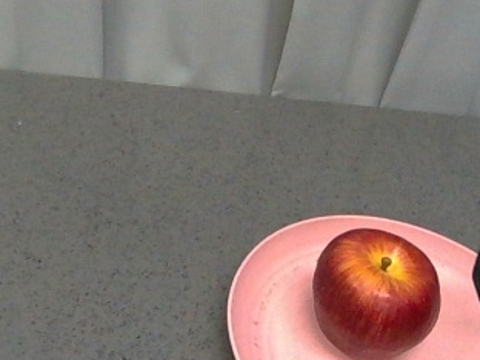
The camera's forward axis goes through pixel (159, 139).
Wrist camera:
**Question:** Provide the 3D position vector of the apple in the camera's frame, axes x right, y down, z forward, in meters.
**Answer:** [0.134, 0.089, 0.374]

